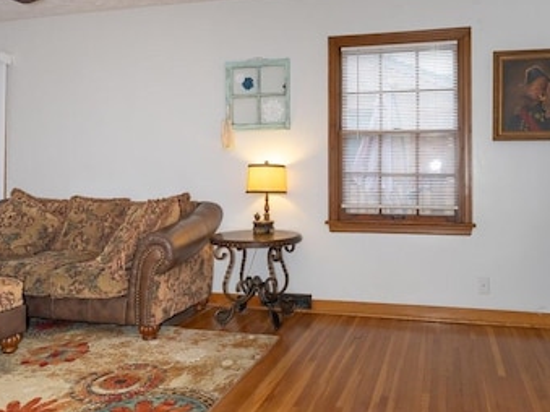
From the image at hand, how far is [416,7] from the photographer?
3518 mm

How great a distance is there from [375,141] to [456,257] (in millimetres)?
1077

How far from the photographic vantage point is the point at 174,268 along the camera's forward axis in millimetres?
3515

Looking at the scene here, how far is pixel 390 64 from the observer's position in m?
3.66

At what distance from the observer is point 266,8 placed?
12.7ft

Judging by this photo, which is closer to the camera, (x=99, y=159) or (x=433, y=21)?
(x=433, y=21)

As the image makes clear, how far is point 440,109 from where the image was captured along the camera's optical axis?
3568 millimetres

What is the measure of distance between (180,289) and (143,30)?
7.68 feet

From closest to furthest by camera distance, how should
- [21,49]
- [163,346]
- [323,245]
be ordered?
[163,346]
[323,245]
[21,49]

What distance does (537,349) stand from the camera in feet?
9.81

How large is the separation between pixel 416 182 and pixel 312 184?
83 cm

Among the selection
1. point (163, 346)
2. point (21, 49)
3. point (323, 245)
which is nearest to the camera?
point (163, 346)

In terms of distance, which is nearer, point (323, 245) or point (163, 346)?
point (163, 346)

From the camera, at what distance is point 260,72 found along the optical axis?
395 centimetres

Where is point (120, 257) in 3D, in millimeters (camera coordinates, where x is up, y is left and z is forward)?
(-338, 1042, 3359)

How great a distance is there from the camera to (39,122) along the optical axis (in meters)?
4.67

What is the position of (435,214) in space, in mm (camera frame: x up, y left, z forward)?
(-64, -1245, 3628)

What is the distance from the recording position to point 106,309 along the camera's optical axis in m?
3.39

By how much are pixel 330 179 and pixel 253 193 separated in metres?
0.66

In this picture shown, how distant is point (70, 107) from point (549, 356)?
4374mm

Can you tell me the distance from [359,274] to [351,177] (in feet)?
2.55

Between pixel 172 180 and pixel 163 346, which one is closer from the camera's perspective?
pixel 163 346

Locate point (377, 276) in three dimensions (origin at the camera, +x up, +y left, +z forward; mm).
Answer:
(-546, -810, 3756)
